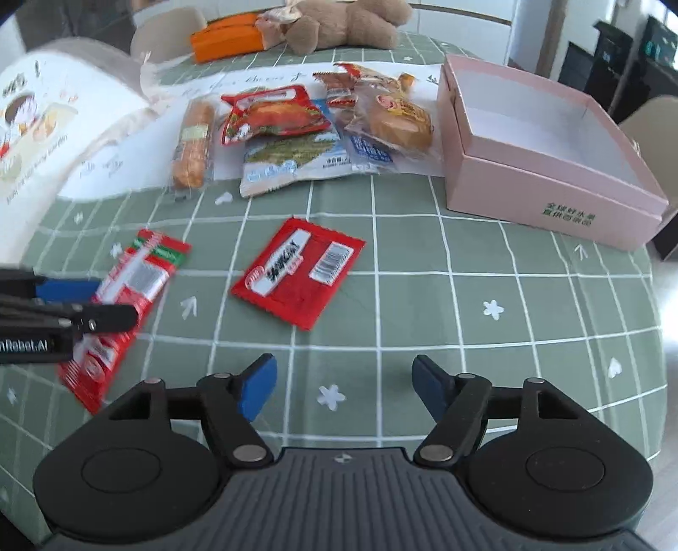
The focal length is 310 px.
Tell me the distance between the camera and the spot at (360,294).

190 mm

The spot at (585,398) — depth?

146 mm

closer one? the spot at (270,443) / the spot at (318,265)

The spot at (270,443)

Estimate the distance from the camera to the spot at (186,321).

184 mm

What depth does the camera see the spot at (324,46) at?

433 mm

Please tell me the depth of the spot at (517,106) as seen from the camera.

293 mm

